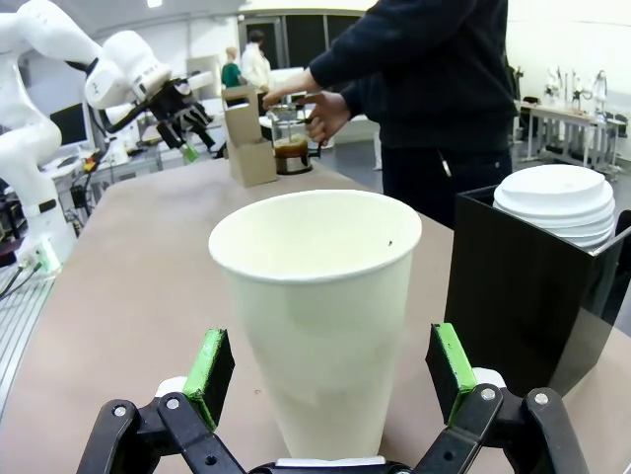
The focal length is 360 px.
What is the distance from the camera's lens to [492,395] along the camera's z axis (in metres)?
0.09

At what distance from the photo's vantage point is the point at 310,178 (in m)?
0.81

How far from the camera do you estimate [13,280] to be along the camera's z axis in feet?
2.22

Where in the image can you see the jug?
(291, 152)

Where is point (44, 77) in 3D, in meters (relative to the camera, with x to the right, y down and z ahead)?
(-4.575, -2.823, 4.337)

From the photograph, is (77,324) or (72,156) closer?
(77,324)

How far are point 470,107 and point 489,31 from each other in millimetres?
165

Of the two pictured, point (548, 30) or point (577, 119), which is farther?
point (548, 30)

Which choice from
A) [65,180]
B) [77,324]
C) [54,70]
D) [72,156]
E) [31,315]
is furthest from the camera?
[54,70]

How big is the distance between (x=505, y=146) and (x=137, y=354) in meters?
0.69

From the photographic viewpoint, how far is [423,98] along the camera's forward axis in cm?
61.0

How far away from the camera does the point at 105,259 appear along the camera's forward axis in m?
0.52

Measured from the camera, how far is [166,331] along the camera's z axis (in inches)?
13.80

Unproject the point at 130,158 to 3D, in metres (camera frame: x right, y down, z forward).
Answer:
(-1.282, -0.597, 2.221)

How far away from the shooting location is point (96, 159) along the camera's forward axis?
219.8 centimetres

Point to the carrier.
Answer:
[247, 138]

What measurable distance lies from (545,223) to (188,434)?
204mm

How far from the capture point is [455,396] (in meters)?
0.10

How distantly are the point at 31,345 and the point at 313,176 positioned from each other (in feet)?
2.19
